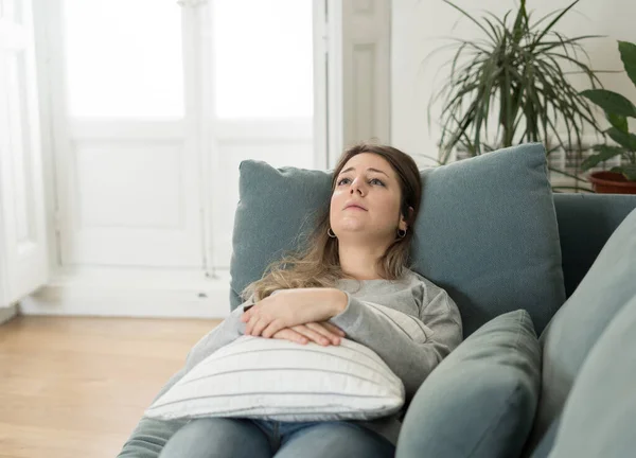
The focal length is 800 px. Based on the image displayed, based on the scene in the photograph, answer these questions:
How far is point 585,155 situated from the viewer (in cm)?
299

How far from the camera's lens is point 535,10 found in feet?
9.84

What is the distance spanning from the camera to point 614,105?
245cm

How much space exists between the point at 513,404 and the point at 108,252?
296cm

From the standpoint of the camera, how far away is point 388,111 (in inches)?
129

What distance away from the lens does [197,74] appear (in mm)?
3559

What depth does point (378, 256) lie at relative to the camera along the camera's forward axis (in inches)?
69.6

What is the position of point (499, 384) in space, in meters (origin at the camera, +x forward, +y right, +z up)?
(1.08, 0.25, -0.21)

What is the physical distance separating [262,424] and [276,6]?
97.6 inches

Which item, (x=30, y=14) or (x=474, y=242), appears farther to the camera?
(x=30, y=14)

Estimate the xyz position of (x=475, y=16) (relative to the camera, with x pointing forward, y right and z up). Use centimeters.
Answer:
(306, 61, 82)

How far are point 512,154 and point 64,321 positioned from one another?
8.13 ft

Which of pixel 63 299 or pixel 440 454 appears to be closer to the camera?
pixel 440 454

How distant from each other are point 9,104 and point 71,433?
4.92 ft

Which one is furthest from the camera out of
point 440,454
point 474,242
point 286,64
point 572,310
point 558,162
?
point 286,64

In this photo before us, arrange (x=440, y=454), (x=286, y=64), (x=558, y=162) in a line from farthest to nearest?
(x=286, y=64), (x=558, y=162), (x=440, y=454)

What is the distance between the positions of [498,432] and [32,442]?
175cm

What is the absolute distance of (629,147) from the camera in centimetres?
246

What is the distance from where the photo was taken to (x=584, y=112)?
3021 millimetres

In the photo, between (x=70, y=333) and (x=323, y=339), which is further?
(x=70, y=333)

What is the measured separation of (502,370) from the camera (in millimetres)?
1120

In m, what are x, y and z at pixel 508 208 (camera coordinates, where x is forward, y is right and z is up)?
(1.66, 0.40, 0.04)

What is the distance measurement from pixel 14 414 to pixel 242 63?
178cm
